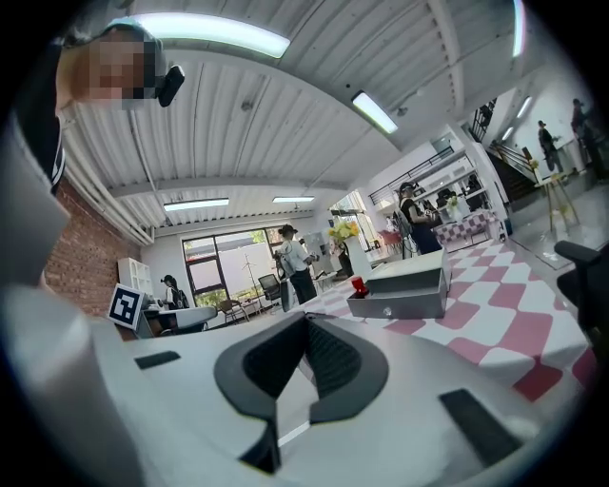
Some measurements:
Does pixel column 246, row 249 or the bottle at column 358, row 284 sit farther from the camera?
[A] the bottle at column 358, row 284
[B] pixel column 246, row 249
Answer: B
